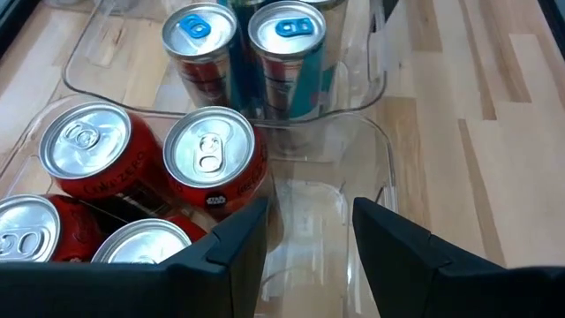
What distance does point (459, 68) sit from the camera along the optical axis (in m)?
0.344

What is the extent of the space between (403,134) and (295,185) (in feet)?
0.427

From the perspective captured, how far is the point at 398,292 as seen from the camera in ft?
0.238

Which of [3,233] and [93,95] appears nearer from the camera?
[3,233]

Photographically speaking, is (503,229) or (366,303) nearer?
(366,303)

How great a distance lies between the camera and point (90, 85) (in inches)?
13.94

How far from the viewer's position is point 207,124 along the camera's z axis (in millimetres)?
178

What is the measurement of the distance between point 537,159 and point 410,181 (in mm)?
135

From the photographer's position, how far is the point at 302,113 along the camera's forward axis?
24.0cm

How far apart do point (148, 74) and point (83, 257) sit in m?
0.267

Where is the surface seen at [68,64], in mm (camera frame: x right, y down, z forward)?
(-284, -127, 370)

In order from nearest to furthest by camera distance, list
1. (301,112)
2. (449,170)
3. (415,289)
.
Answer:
1. (415,289)
2. (301,112)
3. (449,170)

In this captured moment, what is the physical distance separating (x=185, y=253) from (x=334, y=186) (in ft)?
0.768

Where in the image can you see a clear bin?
(375,145)

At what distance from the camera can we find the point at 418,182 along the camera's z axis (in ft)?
0.935

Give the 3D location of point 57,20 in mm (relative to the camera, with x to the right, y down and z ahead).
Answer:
(-327, -202, 406)

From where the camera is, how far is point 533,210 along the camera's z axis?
26.9 cm

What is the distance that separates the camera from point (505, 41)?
1.181ft
